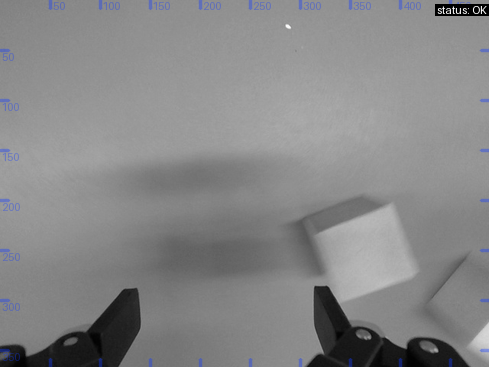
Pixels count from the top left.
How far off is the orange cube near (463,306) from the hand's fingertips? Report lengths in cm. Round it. 22cm.
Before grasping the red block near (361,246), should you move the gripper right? Yes.
